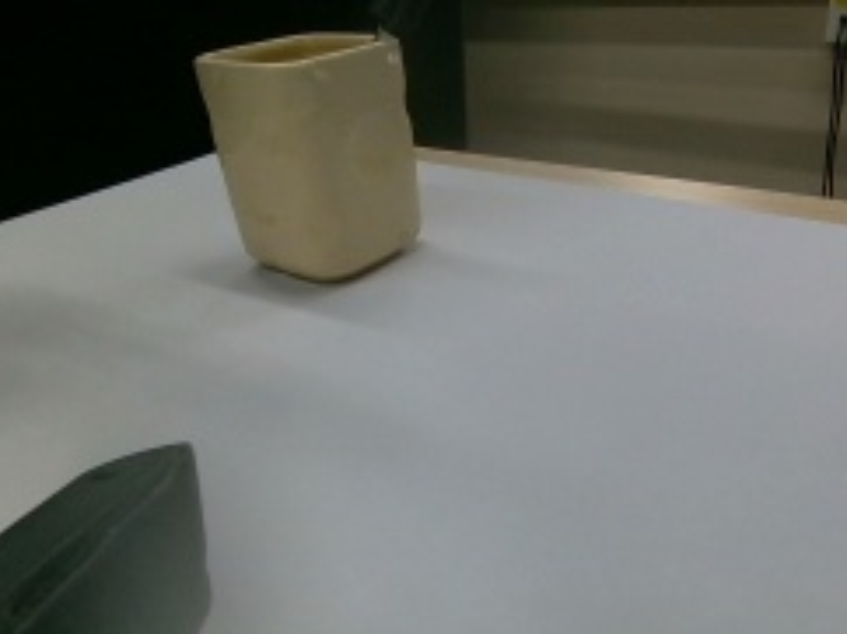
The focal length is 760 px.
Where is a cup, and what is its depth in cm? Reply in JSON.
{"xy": [306, 92], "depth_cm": 34.2}
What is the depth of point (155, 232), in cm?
49.4
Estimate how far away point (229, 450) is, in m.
0.280
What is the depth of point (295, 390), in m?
0.311
